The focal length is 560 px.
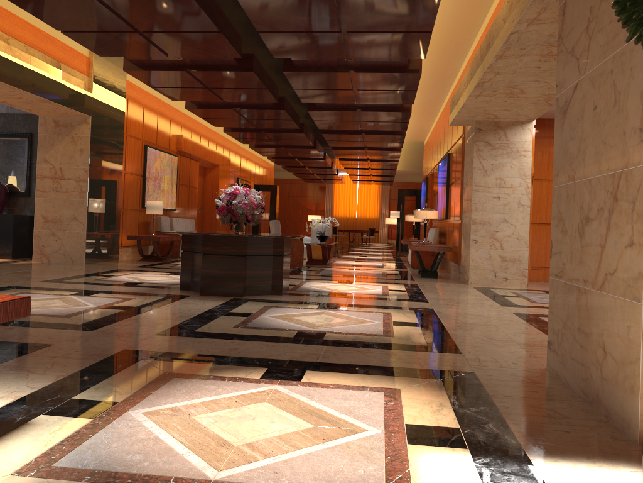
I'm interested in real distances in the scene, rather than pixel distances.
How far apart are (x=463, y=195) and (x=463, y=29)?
2925 mm

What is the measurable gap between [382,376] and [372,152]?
14775mm

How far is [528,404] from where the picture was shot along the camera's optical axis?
9.40ft

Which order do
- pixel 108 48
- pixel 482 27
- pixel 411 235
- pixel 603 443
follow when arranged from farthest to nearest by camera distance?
1. pixel 411 235
2. pixel 482 27
3. pixel 108 48
4. pixel 603 443

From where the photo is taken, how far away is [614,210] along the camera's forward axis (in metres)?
2.70

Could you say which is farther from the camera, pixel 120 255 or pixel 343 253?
pixel 343 253

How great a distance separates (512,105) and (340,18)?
3.10m

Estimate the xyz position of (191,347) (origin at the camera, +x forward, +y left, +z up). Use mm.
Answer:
(3867, 906, -890)

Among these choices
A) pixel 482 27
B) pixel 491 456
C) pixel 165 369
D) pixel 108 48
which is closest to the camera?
pixel 491 456

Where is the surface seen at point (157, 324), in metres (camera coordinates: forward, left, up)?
(4.68, 1.38, -0.88)

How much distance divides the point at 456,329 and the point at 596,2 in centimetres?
292

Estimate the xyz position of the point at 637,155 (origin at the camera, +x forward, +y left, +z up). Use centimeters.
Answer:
(248, -141, 28)

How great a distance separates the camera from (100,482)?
1847mm

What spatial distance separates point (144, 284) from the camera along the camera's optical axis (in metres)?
7.49

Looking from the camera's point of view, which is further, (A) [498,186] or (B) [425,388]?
(A) [498,186]

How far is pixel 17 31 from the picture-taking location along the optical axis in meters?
8.30

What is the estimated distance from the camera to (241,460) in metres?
2.06

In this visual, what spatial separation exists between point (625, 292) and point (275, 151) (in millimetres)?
16248

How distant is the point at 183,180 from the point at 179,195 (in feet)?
1.74

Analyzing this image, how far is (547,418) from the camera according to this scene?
2.66m

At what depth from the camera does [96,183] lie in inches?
417

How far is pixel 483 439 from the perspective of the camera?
7.74 ft

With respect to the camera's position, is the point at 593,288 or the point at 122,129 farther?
the point at 122,129
